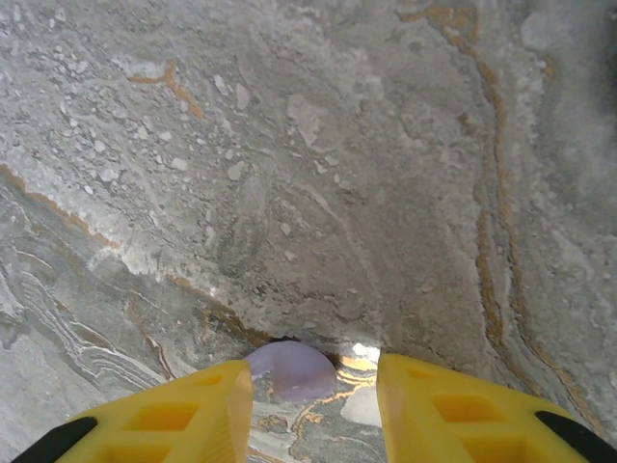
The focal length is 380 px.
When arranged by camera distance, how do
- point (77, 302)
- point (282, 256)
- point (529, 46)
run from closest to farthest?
point (529, 46)
point (282, 256)
point (77, 302)

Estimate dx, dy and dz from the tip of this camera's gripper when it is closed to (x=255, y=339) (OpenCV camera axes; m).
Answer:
(-0.016, -0.006, 0.010)

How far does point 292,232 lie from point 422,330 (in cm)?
3.9

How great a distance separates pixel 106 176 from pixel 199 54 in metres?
0.043

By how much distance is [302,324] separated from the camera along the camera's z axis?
0.320ft

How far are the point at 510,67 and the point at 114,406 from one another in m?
0.097

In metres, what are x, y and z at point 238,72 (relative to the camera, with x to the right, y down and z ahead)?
(-0.016, -0.036, 0.084)

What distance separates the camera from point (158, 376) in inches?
4.64

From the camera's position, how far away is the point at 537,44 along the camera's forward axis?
68 mm

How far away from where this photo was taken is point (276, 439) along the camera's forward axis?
0.111m

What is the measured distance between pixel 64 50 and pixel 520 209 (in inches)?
4.52

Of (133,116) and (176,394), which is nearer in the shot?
(176,394)

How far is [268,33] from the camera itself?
80 mm

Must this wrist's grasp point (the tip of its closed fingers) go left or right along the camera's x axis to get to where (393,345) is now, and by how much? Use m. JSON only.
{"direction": "right", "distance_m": 0.020}

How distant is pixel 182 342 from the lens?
0.364 feet

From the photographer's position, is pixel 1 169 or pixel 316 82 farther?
pixel 1 169

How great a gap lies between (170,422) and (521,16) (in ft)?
0.328

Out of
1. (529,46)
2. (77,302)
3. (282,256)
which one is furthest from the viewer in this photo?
(77,302)

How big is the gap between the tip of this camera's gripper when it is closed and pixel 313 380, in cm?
0.2

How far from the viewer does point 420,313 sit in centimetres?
8.8

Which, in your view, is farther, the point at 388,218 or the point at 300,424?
the point at 300,424

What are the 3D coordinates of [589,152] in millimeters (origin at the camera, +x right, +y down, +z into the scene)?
(52, -15, 70)

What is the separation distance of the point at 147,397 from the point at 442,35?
0.089 meters

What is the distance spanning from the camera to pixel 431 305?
8.7 centimetres

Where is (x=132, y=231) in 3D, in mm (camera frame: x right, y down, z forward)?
(-50, 0, 105)

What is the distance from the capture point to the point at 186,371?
11.4cm

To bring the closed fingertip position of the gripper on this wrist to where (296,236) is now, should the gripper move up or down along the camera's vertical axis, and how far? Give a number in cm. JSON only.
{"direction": "up", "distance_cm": 3.4}
